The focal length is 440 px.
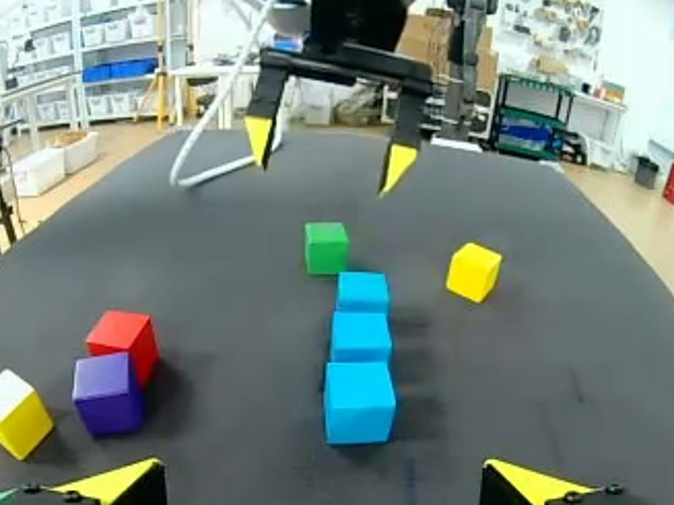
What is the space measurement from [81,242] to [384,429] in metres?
0.330

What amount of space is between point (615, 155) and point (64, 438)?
17.022ft

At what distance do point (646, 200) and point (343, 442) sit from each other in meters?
4.312

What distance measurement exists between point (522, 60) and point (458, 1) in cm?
220.5

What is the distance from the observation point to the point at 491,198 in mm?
515

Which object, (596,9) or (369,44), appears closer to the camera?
(369,44)

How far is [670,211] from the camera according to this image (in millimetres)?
3242

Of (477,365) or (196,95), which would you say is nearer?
(477,365)

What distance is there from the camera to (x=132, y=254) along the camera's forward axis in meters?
0.347

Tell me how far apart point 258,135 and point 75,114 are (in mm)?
4392

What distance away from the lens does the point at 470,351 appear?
26.7cm

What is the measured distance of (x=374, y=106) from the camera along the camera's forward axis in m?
4.135

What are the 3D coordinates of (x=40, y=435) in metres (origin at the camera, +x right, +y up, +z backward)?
(-0.157, -0.090, -0.175)

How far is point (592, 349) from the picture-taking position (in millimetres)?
277

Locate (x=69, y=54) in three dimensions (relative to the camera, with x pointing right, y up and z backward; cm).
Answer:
(-295.6, 234.6, -386.6)

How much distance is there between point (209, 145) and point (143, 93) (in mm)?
4222

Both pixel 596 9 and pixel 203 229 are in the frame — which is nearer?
pixel 203 229

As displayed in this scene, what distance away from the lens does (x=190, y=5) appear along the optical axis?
378.6 cm

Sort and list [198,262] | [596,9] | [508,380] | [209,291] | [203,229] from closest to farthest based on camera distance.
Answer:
1. [508,380]
2. [209,291]
3. [198,262]
4. [203,229]
5. [596,9]

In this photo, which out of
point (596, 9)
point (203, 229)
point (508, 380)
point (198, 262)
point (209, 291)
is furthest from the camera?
point (596, 9)

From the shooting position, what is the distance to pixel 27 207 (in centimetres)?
232.6

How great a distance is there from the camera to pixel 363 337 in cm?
22.9

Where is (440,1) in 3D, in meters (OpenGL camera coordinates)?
(0.978, 2.489, -3.663)
